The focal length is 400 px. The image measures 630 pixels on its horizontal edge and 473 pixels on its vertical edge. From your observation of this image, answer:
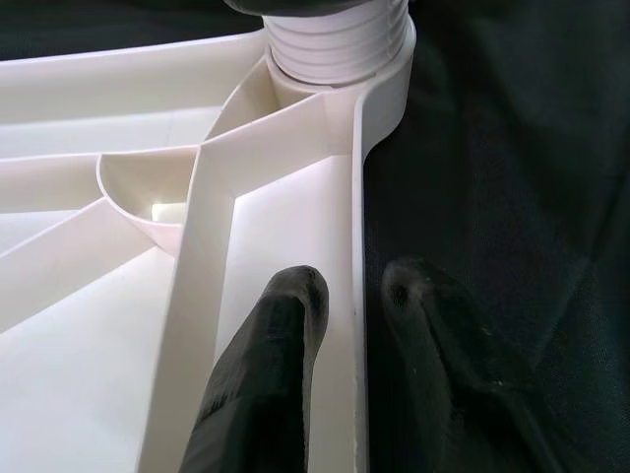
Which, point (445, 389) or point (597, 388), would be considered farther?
point (597, 388)

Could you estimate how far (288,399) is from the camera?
55mm

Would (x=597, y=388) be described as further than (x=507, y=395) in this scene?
Yes

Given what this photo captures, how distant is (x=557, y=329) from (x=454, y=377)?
49 mm

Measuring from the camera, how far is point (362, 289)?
4.36 inches

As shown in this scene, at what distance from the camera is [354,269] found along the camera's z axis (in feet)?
0.366

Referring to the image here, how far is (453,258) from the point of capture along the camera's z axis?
10.3cm

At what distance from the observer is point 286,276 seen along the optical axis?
113mm

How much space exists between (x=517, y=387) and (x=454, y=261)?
50 millimetres

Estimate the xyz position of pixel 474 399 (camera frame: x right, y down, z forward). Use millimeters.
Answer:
(22, 23, 56)

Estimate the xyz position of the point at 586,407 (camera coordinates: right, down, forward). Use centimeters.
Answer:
(5.7, 3.6, 8.5)

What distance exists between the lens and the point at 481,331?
0.065 metres

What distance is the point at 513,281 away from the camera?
0.100 metres

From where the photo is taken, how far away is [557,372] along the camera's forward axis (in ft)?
0.286

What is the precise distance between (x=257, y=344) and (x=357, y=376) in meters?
0.033

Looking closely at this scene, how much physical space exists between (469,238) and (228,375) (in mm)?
75

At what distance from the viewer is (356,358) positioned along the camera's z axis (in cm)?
9.1

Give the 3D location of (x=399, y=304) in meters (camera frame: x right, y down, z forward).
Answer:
(0.019, 0.016, 0.095)

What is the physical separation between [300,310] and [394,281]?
0.105 feet
